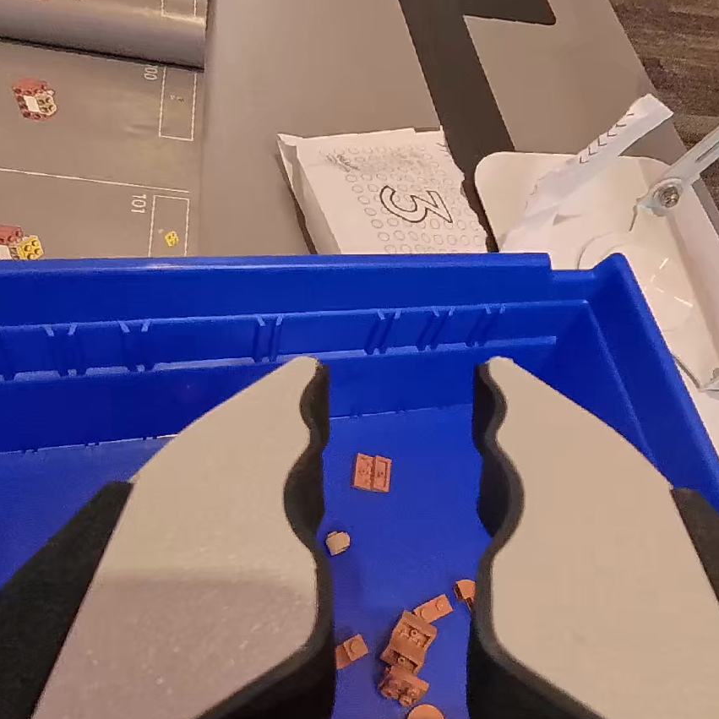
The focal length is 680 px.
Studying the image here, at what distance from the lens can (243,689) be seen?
0.065 meters

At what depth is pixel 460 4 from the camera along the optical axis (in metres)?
0.531

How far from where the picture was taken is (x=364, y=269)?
247 mm

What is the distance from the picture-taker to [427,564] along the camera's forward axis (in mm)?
293

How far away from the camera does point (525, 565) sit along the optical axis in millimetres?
78

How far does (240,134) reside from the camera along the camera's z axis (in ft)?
1.350

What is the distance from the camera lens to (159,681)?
66 millimetres

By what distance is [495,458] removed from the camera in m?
0.098
